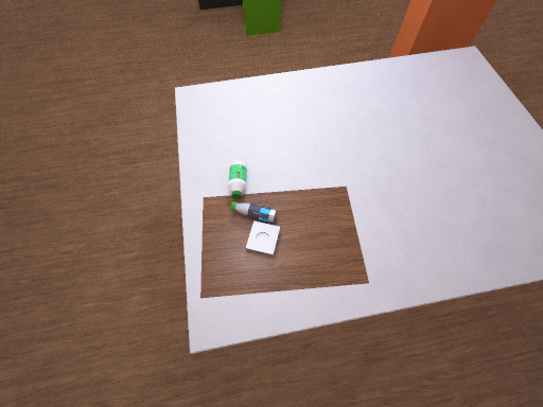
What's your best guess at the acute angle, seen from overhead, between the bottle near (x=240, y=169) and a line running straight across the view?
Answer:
Around 90 degrees
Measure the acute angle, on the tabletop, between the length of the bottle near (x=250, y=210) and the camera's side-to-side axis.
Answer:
Around 16 degrees
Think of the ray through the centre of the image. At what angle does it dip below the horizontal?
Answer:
Around 62 degrees
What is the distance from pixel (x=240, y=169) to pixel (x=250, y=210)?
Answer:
Around 145mm
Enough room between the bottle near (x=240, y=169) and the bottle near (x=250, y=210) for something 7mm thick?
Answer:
Yep
